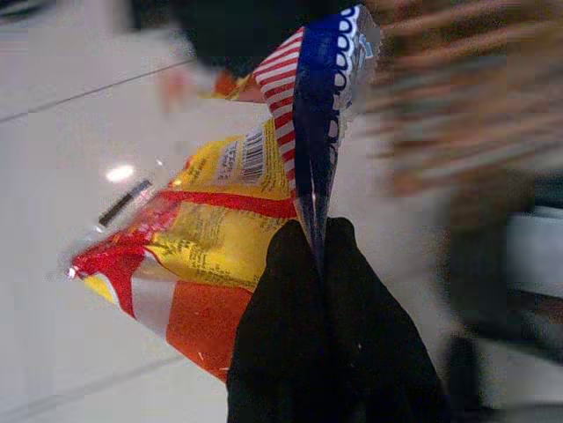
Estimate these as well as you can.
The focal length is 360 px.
The distance from the camera to the crinkled snack wrapper seen at (221, 230) is 0.138m.
The crinkled snack wrapper seen at (221, 230) lies at a distance from the surface at (32, 408) of about 0.682m.
The surface at (260, 220) has a depth from the camera of 0.131m.
In this image, the depth of the surface at (246, 233) is roughly 0.130m.
Comparing how far the surface at (220, 292) and the surface at (374, 210) are from the camera, the farther is the surface at (374, 210).
When the surface at (107, 354) and the surface at (281, 211) are compared by distance to the camera, the closer is the surface at (281, 211).
The camera sees the surface at (32, 408) at a depth of 0.595m.
